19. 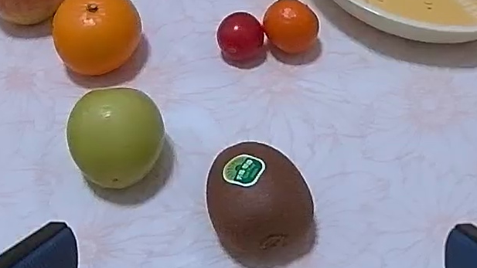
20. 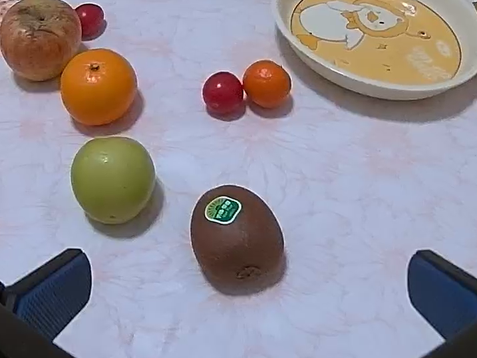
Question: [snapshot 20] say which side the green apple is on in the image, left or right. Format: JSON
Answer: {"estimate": "left"}

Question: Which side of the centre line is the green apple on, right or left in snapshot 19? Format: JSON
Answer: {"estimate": "left"}

